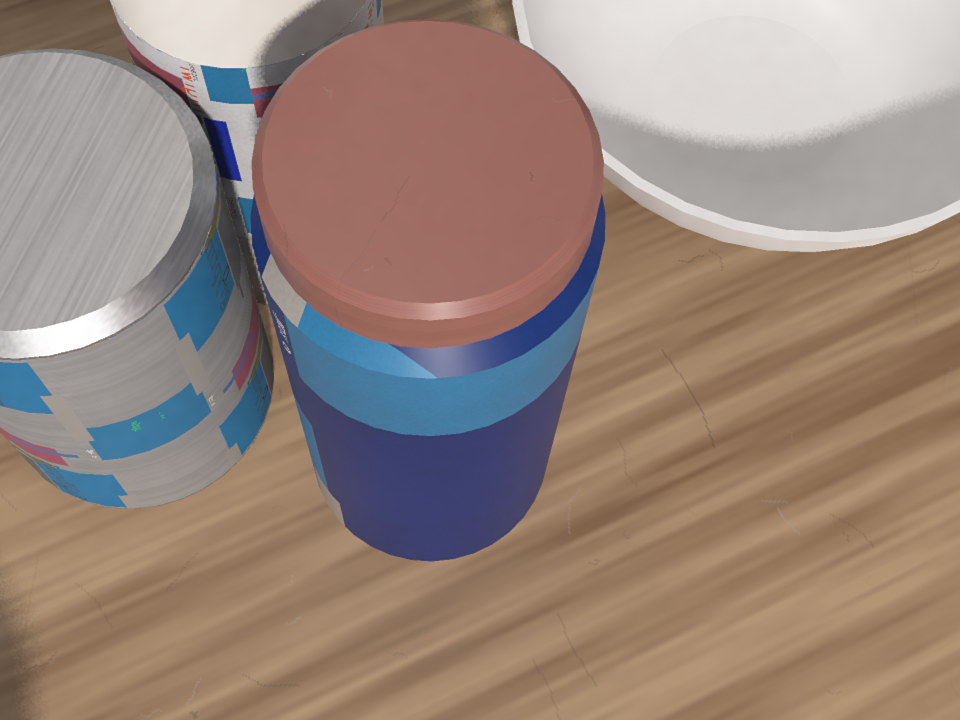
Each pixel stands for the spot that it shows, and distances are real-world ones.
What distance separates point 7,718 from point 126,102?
0.533ft

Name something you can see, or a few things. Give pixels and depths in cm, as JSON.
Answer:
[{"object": "can", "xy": [120, 287], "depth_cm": 24.3}]

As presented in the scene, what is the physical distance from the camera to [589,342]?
363 millimetres

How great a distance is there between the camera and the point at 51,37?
400 mm

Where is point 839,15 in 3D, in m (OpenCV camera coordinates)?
(0.118, -0.113, 0.406)

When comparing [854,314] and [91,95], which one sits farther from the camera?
[854,314]

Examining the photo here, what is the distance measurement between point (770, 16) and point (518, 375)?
235mm

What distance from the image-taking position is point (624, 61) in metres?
0.40

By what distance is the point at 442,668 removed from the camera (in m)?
0.32

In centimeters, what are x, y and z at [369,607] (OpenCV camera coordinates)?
(-3.0, 6.6, 33.0)

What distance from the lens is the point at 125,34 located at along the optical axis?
0.27 m

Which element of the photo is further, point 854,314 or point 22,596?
point 854,314

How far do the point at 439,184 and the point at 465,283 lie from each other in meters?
0.02

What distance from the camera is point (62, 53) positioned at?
0.869ft

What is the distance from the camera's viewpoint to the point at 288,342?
23.2cm

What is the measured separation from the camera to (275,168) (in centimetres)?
20.6

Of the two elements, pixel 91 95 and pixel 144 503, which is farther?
pixel 144 503

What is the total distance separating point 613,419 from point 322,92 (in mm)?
168
